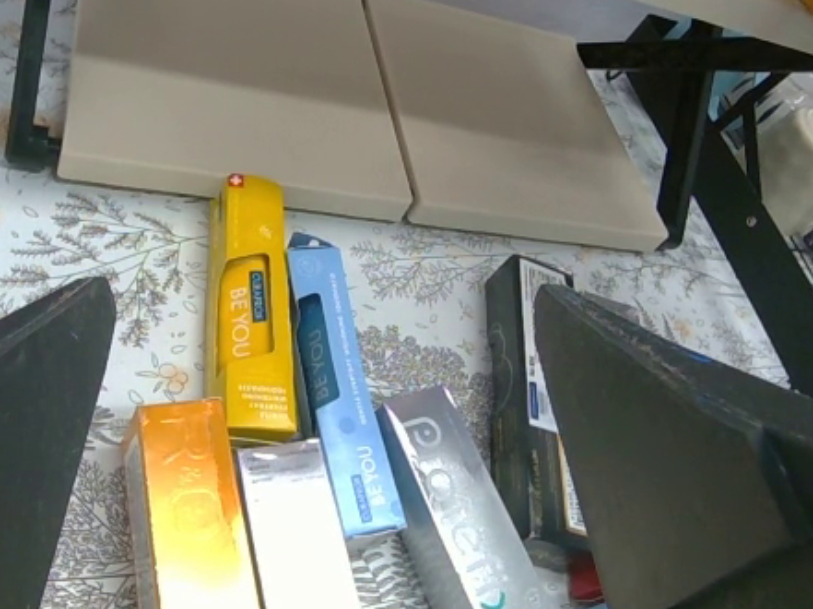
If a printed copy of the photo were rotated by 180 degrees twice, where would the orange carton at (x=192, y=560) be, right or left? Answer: Left.
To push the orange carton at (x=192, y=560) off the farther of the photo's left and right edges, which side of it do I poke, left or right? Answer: Left.
